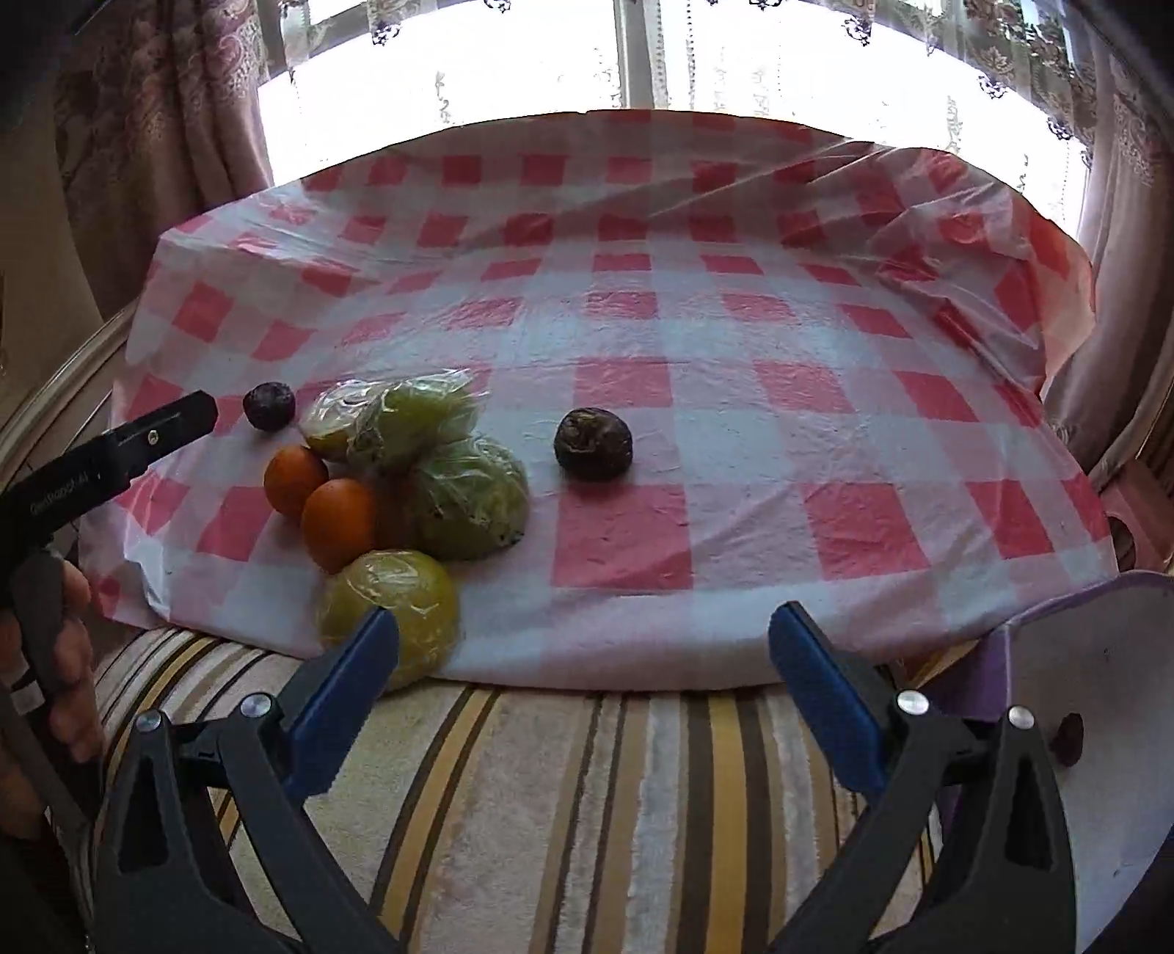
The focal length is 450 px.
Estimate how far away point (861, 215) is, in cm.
38.3
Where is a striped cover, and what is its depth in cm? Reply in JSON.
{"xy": [588, 808], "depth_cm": 10.5}
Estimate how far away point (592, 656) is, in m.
0.15
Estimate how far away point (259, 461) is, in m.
0.25
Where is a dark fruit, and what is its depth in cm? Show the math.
Pixel: (593, 445)
Edges: (553, 444), (632, 444)
Apparent span = 632 - 553 = 79 px
Real span ≈ 3.7 cm
Distance = focal length * real span / apparent span = 450 * 3.7 / 79 = 21.1 cm
